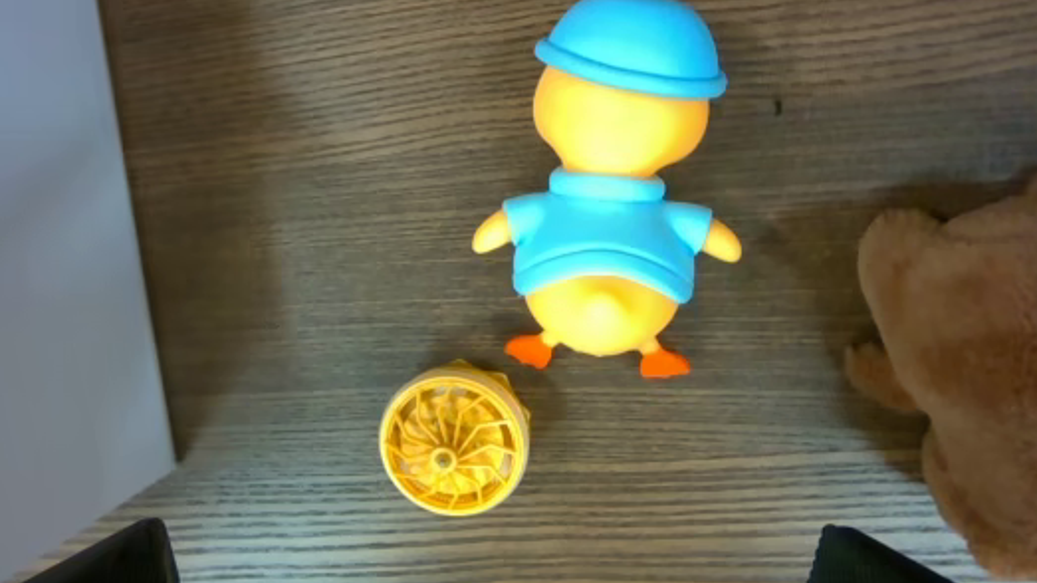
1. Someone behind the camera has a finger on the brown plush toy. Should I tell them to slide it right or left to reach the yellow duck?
Left.
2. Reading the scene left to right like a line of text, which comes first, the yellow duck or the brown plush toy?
The yellow duck.
